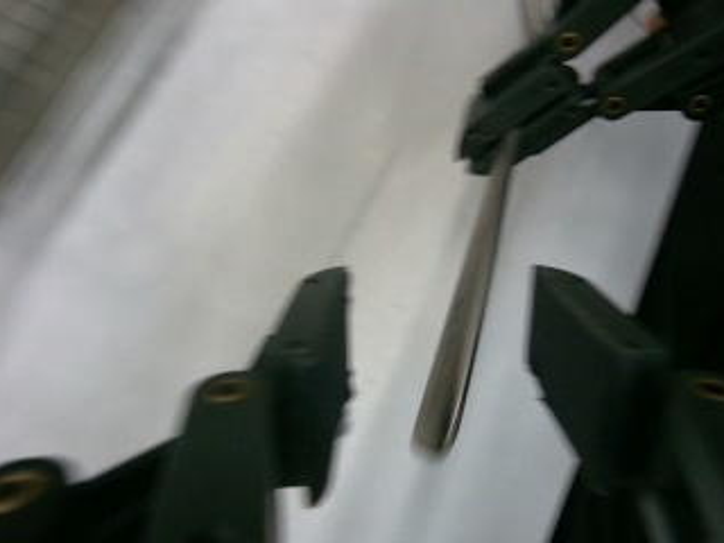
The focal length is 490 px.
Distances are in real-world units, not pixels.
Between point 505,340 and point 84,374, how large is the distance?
0.160 meters

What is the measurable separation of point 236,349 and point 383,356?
0.056m

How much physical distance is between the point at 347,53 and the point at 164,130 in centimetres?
8.3

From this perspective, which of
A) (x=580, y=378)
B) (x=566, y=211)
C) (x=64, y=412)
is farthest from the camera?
(x=566, y=211)

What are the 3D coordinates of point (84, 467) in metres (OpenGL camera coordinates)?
(-0.098, -0.070, -0.182)

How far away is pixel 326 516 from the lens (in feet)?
0.599

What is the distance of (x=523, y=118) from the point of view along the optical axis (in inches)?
5.91

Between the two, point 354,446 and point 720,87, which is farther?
point 354,446

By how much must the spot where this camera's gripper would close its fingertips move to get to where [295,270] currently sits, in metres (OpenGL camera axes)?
(-0.044, 0.008, -0.084)

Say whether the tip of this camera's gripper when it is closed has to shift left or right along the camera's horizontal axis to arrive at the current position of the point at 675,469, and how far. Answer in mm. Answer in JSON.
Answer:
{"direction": "right", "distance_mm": 22}

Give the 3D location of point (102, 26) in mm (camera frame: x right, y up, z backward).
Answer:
(-102, 97, -202)

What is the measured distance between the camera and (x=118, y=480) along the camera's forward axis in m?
0.063

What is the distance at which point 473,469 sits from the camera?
0.187 m

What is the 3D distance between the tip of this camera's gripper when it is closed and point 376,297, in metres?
0.085

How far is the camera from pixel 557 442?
7.48 inches

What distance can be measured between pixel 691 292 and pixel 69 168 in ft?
0.950

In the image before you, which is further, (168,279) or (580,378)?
(168,279)

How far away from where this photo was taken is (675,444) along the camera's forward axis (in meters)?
0.060

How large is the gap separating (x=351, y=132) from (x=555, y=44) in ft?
0.305

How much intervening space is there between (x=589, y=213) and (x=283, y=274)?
13.2cm

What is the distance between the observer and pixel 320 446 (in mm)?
75

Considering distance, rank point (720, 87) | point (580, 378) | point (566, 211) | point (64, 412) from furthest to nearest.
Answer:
point (566, 211)
point (64, 412)
point (720, 87)
point (580, 378)

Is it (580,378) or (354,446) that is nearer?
(580,378)

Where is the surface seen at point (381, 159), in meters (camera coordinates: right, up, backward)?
(0.008, 0.047, -0.206)

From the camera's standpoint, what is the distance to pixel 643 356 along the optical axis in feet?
0.222

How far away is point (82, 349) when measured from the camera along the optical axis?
0.619ft

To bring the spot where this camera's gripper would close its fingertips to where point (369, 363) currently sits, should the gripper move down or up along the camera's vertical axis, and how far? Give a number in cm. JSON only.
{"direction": "down", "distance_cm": 2.8}
